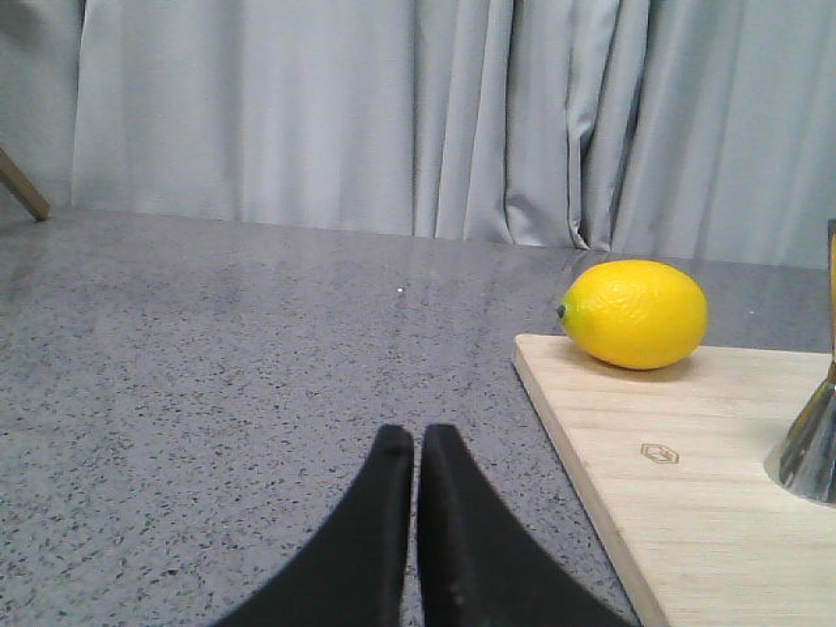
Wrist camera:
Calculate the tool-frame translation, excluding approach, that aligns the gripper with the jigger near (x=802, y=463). right 167 millimeters, down 97 millimeters
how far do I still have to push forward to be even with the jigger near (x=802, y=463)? 136 millimeters
